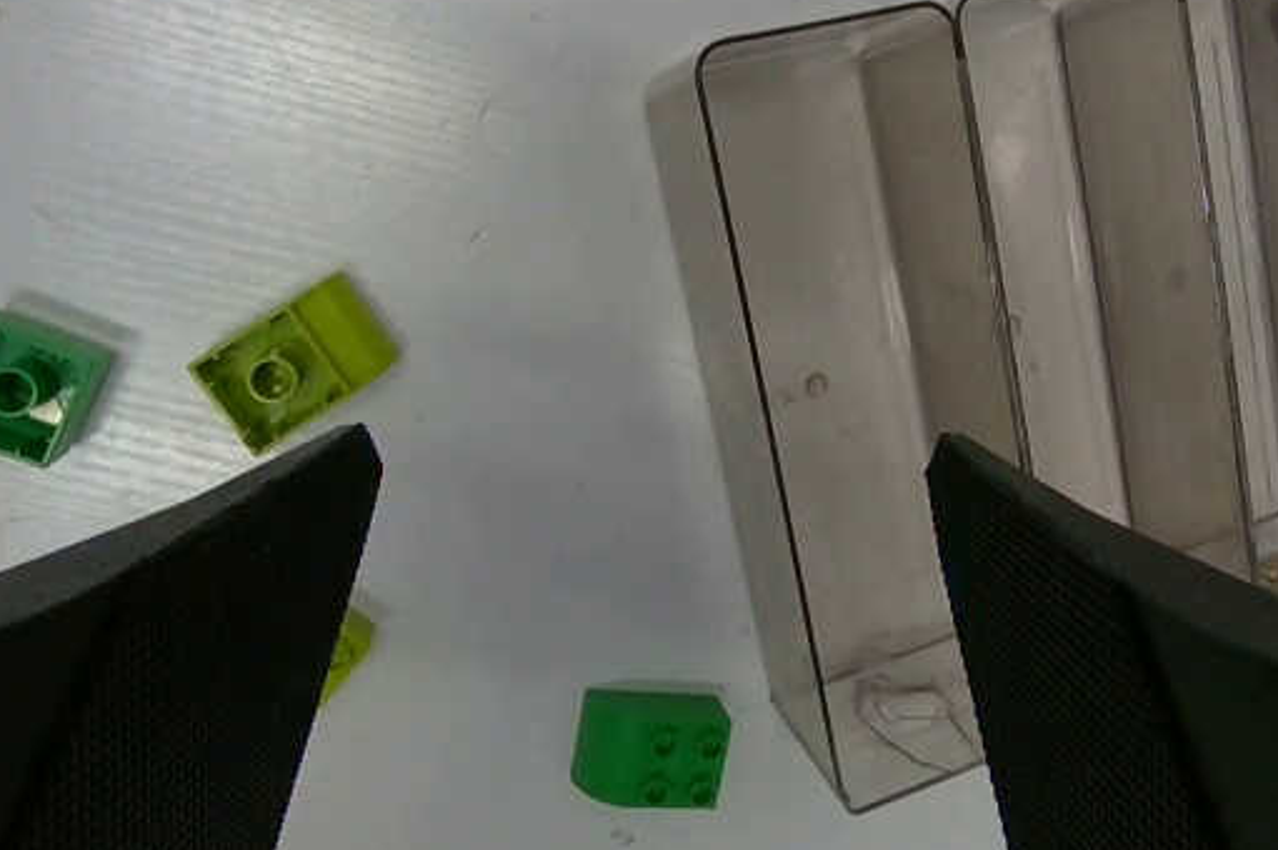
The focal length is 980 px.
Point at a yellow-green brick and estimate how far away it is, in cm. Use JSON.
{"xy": [308, 353], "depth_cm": 27.7}
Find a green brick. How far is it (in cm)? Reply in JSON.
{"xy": [21, 383], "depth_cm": 26.4}
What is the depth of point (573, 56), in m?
0.305
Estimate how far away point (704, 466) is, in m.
0.332
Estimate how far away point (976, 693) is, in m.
0.127
